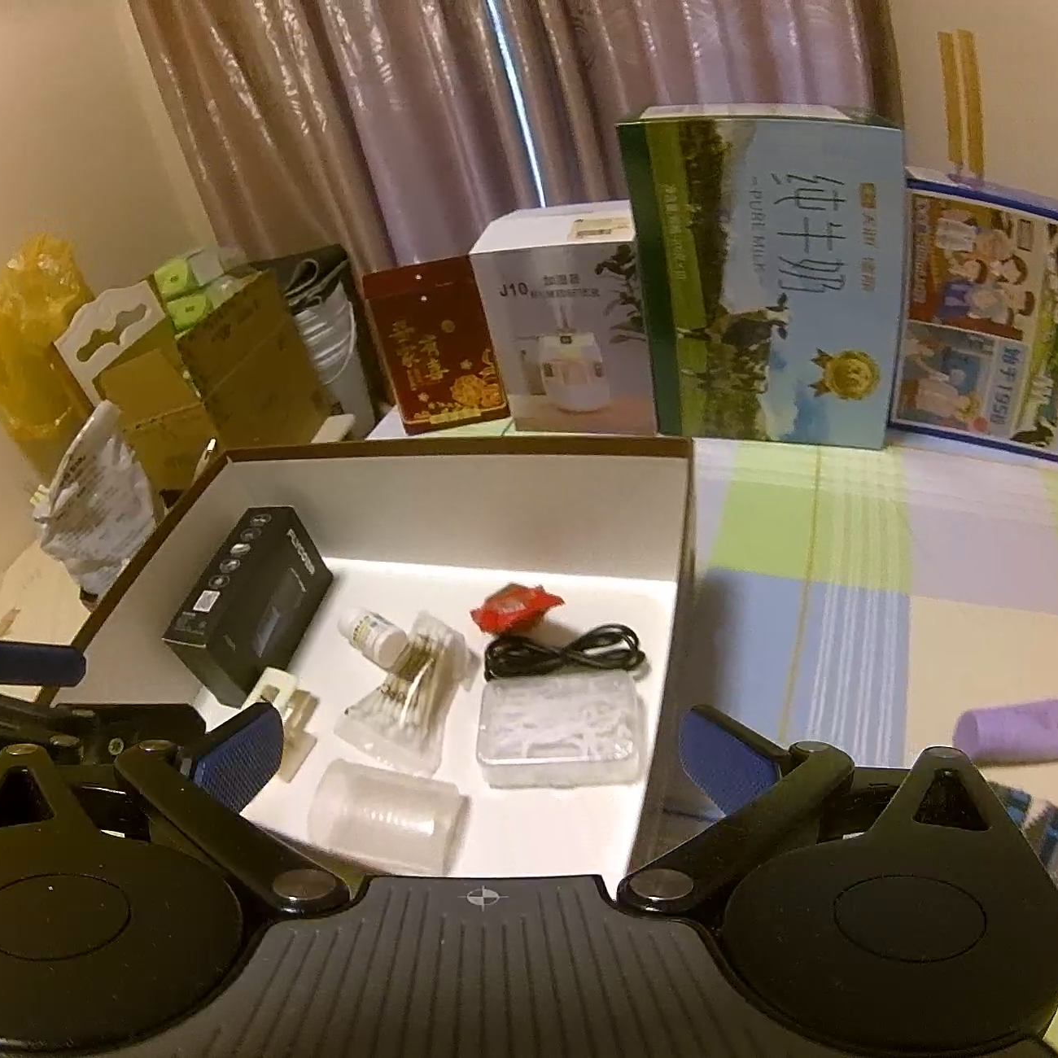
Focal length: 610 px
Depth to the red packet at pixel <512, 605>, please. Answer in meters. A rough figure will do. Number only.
0.36
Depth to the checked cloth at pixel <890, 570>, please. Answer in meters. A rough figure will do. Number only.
0.35
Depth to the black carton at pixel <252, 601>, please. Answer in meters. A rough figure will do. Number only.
0.38
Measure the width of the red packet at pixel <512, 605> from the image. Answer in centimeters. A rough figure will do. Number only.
3
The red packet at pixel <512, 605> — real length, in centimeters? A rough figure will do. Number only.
4
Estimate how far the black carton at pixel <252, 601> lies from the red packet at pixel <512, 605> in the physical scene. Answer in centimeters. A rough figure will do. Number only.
17
